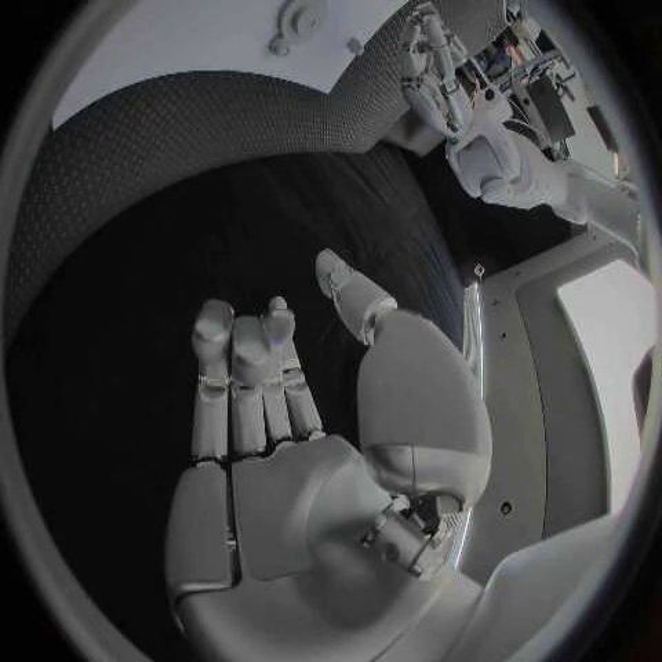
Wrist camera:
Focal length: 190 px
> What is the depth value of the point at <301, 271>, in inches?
I'd say 27.0 in.
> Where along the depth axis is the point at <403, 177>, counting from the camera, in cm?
The depth is 169.8 cm.
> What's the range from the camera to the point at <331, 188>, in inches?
It's 36.1 in away.
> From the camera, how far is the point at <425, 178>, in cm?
202.2 cm or so.
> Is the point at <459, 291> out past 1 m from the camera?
Yes
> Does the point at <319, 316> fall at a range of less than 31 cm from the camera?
No
